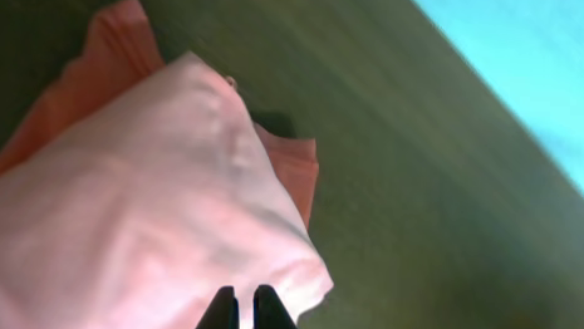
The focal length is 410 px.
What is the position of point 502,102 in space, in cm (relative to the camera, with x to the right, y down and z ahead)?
(26.9, -8.0, 55.0)

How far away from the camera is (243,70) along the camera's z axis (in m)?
0.319

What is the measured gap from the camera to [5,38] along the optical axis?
222 millimetres

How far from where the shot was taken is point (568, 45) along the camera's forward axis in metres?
0.449

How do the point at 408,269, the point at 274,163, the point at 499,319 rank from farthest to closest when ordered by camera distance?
the point at 499,319
the point at 408,269
the point at 274,163

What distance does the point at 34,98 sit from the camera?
228 millimetres

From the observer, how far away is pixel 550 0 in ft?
1.356

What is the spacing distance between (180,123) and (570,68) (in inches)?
17.94

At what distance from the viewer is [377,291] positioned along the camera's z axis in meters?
0.378

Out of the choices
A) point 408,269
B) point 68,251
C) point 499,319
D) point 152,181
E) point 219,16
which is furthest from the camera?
point 499,319

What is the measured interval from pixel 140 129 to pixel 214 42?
0.137 meters

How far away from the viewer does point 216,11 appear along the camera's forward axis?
311mm

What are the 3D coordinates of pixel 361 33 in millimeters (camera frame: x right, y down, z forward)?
(66, -128, 406)

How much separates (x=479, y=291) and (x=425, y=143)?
0.178 m

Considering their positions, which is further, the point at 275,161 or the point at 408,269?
the point at 408,269

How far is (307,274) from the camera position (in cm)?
25.1

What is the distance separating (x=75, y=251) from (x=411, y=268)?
327 mm

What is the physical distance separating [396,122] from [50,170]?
12.95 inches

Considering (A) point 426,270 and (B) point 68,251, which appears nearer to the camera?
(B) point 68,251

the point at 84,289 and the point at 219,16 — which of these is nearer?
the point at 84,289

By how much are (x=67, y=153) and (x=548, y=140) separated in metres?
0.606

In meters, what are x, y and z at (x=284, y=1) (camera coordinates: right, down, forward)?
(-0.007, -0.141, 0.352)

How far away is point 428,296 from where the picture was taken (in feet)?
1.378
